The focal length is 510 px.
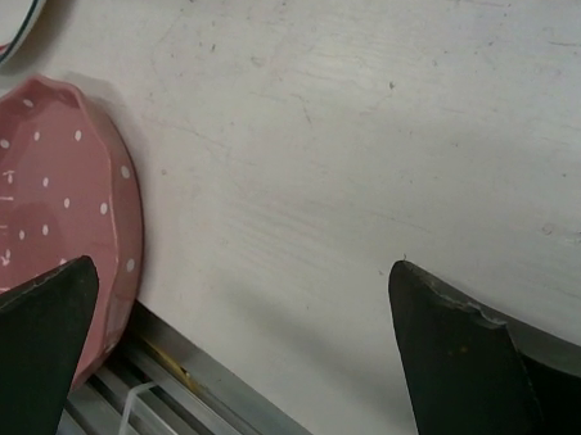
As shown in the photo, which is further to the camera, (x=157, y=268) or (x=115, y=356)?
(x=115, y=356)

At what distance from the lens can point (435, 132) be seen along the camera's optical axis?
0.559ft

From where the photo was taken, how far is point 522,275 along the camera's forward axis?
0.154 metres

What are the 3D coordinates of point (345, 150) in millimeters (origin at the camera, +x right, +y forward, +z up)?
(20, 191, 25)

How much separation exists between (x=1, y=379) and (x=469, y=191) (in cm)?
13.8

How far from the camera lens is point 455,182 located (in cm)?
16.6

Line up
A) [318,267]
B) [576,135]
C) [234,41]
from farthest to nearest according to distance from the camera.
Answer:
[234,41]
[318,267]
[576,135]

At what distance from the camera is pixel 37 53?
1.108ft

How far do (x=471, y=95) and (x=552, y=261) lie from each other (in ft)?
0.186

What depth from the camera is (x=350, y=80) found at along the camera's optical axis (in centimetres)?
19.1

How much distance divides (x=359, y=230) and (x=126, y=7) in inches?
7.60

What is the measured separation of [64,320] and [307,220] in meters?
0.102

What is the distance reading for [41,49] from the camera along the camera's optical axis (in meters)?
0.334

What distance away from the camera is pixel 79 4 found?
30.7 cm

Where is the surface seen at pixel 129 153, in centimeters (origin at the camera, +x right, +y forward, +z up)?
(-8.8, 27.1, 3.5)

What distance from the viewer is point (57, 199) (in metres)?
0.297

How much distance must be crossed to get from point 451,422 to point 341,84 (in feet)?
0.423

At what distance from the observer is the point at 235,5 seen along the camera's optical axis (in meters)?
0.227

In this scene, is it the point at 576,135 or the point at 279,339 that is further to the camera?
the point at 279,339

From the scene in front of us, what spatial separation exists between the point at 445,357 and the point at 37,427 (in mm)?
92

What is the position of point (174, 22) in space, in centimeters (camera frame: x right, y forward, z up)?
(-5.9, 25.2, 9.9)

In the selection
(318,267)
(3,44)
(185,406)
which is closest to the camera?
(318,267)
